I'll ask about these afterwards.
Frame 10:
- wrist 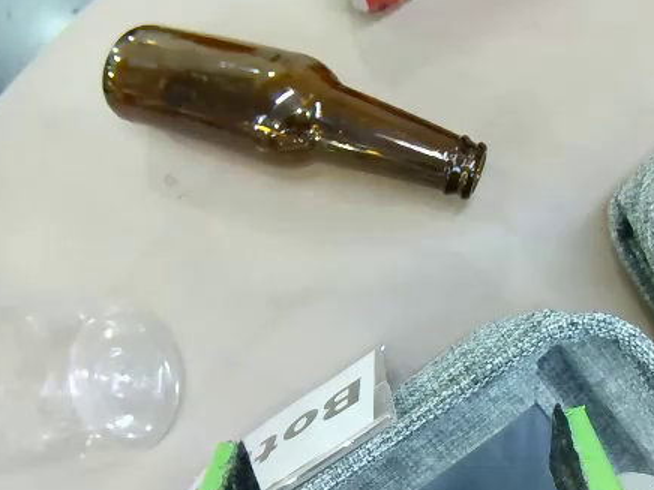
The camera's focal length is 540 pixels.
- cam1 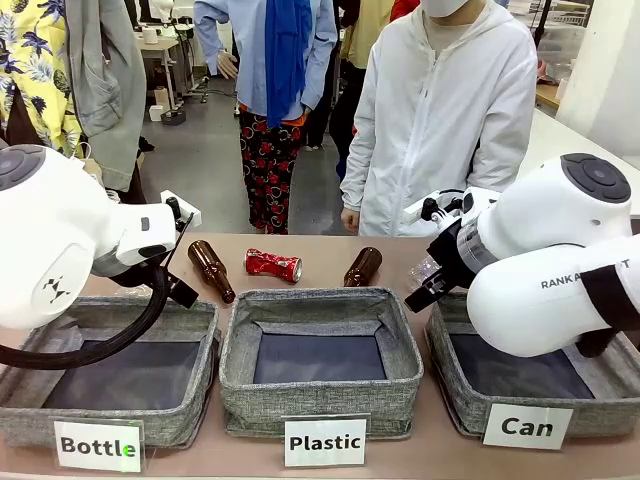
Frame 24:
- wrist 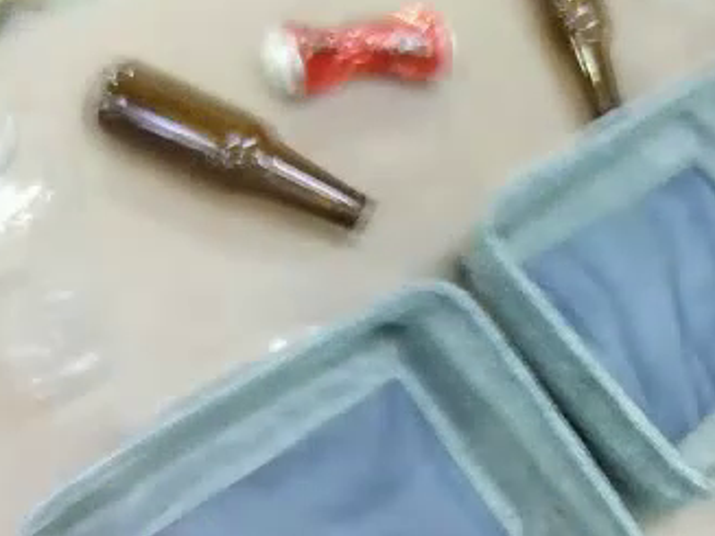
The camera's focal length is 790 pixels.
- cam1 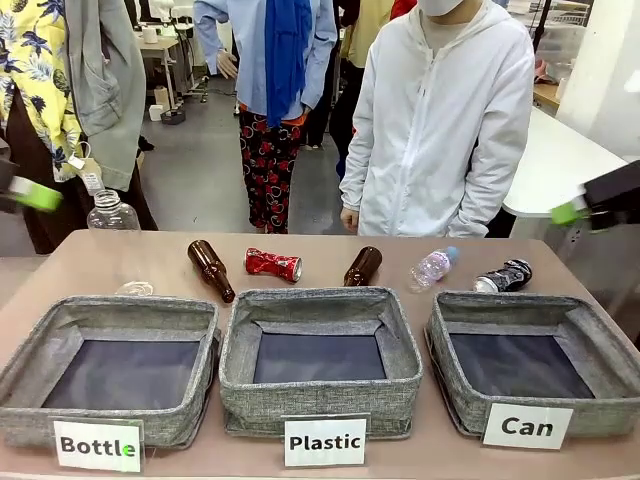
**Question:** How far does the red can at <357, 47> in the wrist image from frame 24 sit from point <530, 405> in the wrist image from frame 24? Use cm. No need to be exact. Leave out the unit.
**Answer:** 28

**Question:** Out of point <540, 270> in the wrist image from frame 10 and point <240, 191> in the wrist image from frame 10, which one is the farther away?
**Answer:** point <240, 191> in the wrist image from frame 10

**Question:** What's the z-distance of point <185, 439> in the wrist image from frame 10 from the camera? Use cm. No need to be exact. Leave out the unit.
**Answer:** 26

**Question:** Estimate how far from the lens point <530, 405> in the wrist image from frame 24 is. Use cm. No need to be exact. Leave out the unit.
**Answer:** 43

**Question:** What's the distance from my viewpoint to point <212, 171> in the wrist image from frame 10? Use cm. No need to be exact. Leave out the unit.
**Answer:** 29

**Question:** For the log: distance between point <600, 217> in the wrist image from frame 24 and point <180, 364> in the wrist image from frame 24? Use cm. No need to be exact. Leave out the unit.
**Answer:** 31

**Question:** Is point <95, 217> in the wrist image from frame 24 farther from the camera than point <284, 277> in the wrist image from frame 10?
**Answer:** Yes.

